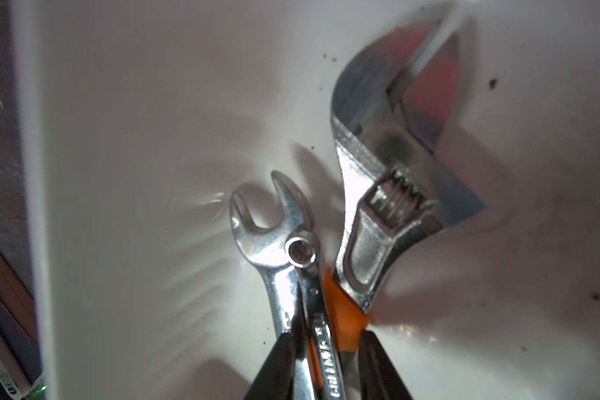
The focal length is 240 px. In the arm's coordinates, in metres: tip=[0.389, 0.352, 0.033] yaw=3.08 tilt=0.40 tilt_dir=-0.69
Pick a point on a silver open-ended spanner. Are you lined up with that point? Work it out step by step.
Silver open-ended spanner: at (279, 248)
Spot straight below the gripper: (325, 348)
Gap right in the image ≈ -0.019 m
Gap up in the image ≈ 0.036 m
Image right, in the arm's axes = (cos(yaw), sin(yaw)) = (cos(3.08), sin(3.08)) = (-0.998, 0.062)
Image up, in the arm's axes = (-sin(yaw), cos(yaw)) = (-0.062, -0.998)
Move = gap right × image right + gap up × image up = -0.019 × (-0.998, 0.062) + 0.036 × (-0.062, -0.998) = (0.017, -0.037) m
New position = tip + move = (0.389, 0.352) + (0.017, -0.037) = (0.406, 0.315) m
Length of the move = √(0.017² + (-0.037)²) = 0.041 m
Lined up (within 0.02 m)? 0.041 ≥ 0.02, so no
